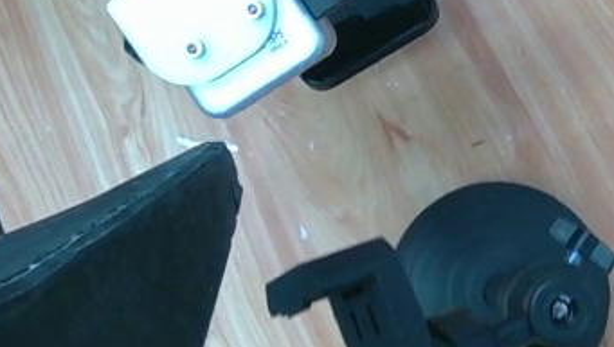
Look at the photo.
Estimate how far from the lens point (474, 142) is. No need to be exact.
16 inches
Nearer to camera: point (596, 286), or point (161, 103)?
Point (596, 286)
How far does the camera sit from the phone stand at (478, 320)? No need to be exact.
8 inches
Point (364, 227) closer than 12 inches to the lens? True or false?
False
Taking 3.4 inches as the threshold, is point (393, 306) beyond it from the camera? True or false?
True
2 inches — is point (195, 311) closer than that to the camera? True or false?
False
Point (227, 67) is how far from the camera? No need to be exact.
9 inches
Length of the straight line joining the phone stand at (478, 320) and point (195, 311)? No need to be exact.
3 inches
